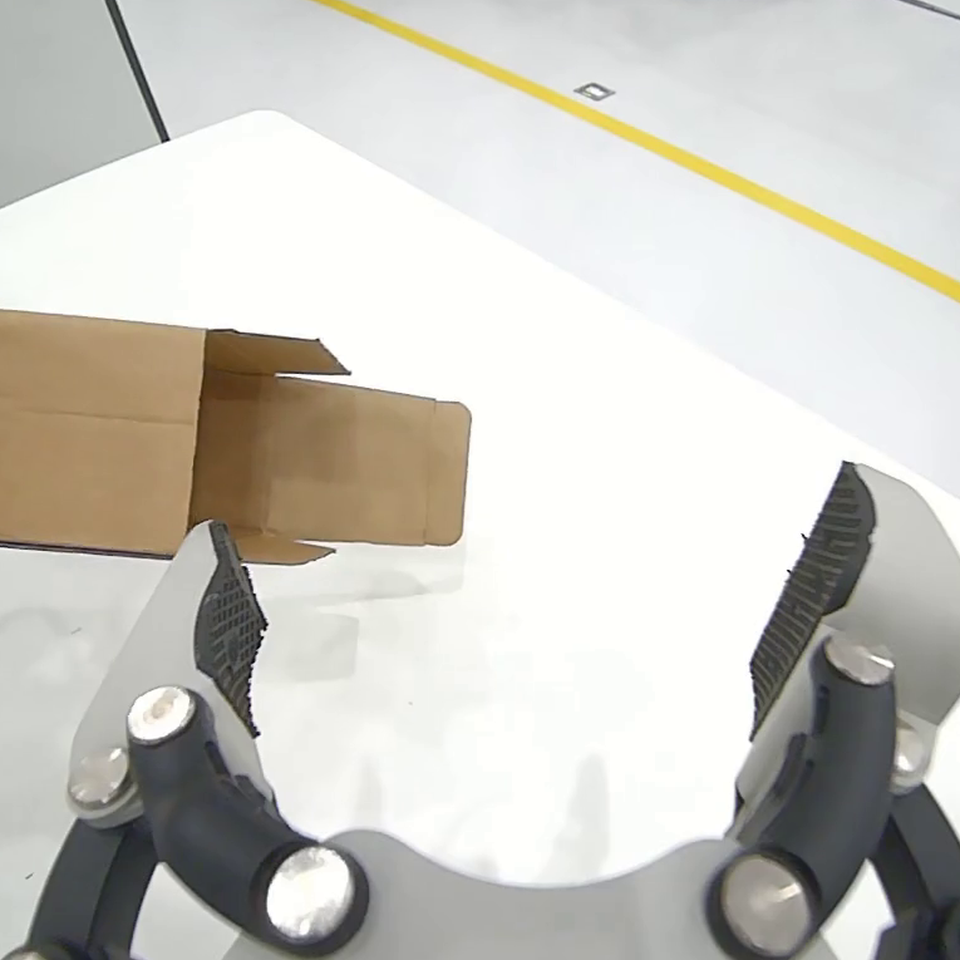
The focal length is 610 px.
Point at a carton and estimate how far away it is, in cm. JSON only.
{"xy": [49, 431], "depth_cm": 21.2}
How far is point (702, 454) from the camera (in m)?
0.441
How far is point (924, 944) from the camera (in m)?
0.066
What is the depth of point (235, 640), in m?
0.105
